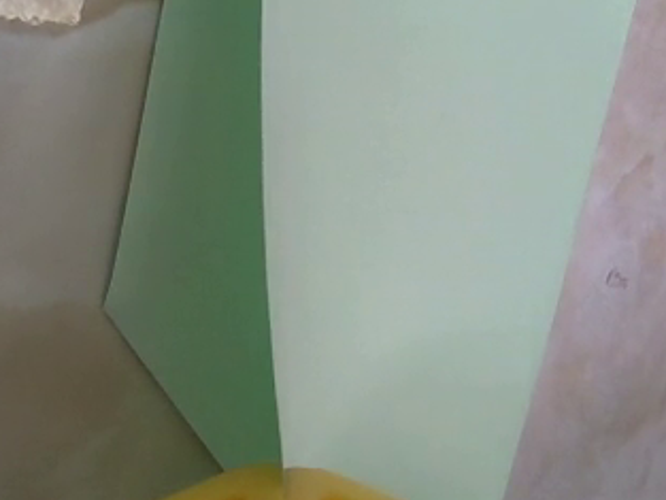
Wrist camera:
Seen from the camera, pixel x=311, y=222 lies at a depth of one hundred seven millimetres.
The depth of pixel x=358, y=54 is one hundred six millimetres.
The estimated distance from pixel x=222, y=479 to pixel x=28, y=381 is twenty-five millimetres.
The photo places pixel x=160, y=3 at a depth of eighty-nine millimetres.
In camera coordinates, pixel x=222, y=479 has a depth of eighty-six millimetres.
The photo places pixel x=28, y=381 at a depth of ninety-two millimetres.
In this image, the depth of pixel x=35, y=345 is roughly ninety-one millimetres.
